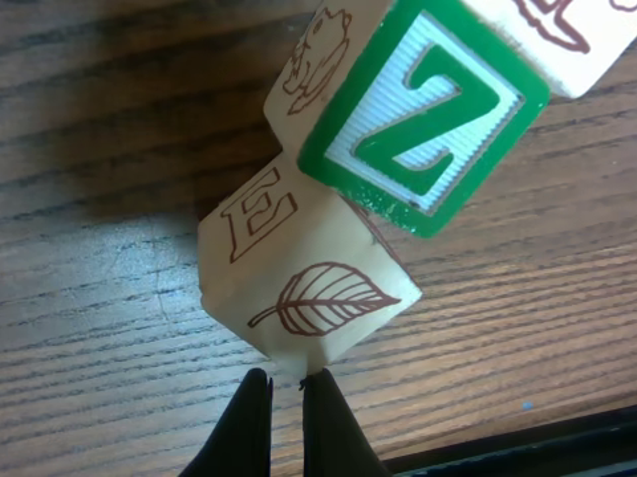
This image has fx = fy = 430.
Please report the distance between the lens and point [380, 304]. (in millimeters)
~79 mm

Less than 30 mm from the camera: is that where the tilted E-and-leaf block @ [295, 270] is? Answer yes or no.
no

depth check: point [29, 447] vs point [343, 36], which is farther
point [29, 447]

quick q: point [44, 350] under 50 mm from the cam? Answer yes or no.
no

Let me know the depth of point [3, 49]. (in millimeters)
~70 mm

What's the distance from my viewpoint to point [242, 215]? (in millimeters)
~81 mm

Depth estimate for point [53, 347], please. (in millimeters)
~104 mm

